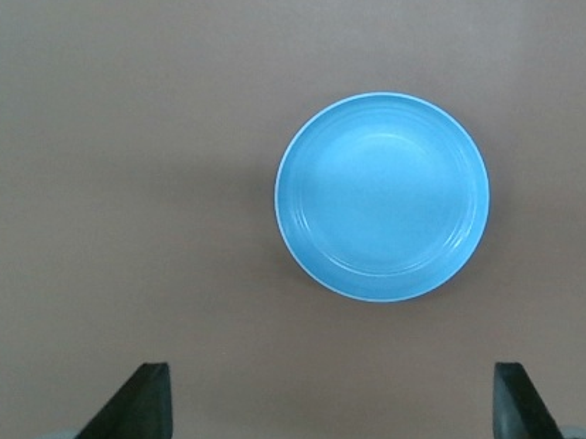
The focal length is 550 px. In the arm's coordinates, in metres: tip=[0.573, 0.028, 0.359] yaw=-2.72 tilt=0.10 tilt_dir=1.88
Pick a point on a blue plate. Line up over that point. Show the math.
Blue plate: at (381, 181)
Spot straight below the gripper: (361, 164)
Error right in the picture ≈ 0.020 m
Error up in the picture ≈ -0.018 m
Picture right, in the arm's axes = (cos(yaw), sin(yaw)) = (cos(-2.72), sin(-2.72)) = (-0.912, -0.409)
Picture up, in the arm's axes = (-sin(yaw), cos(yaw)) = (0.409, -0.912)
Move = error right × picture right + error up × picture up = 0.020 × (-0.912, -0.409) + (-0.018) × (0.409, -0.912) = (-0.026, 0.008) m
Goal = tip + move = (0.573, 0.028) + (-0.026, 0.008) = (0.547, 0.036) m
Distance to move = √((-0.026)² + 0.008²) = 0.027 m
Lined up before the move (within 0.02 m)? 0.027 ≥ 0.02, so no
